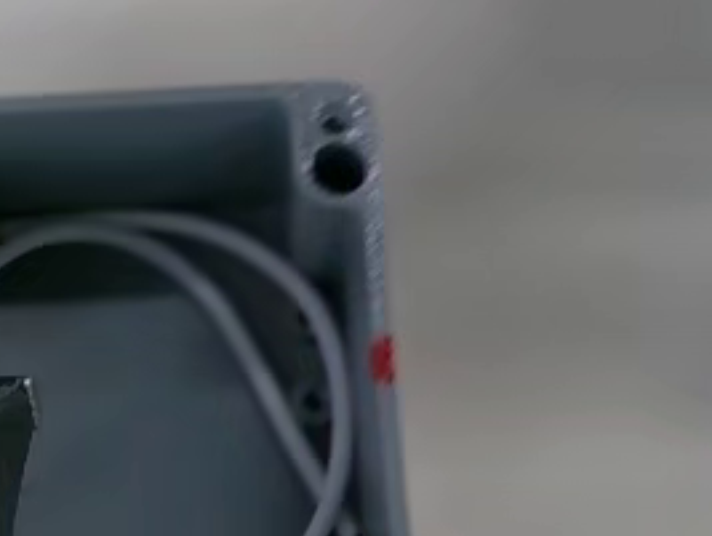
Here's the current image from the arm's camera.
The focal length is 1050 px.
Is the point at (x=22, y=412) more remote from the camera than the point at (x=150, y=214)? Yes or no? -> no
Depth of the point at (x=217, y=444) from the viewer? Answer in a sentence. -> The point at (x=217, y=444) sits about 162mm away.
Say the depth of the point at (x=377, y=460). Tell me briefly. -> About 139mm.
